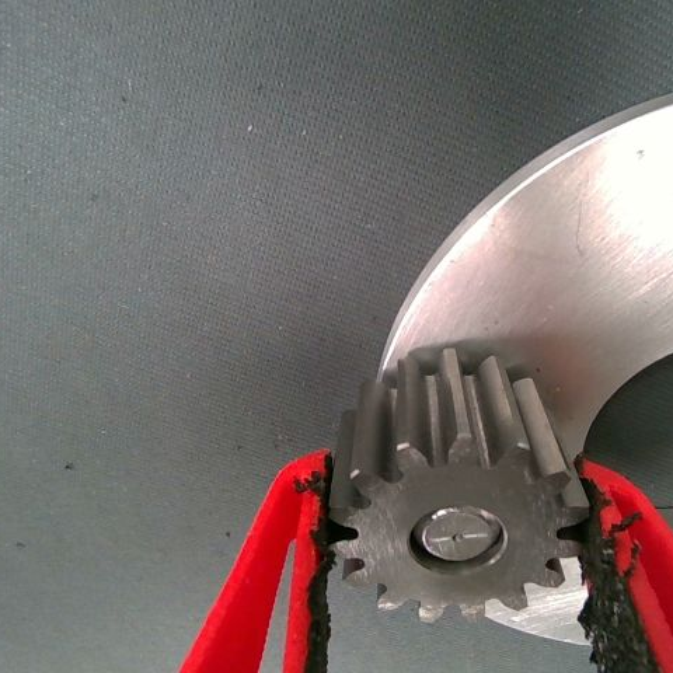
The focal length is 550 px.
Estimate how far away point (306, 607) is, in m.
0.070
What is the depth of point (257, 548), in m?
0.074
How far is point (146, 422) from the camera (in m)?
0.124
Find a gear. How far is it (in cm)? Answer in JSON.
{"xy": [457, 490], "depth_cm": 8.0}
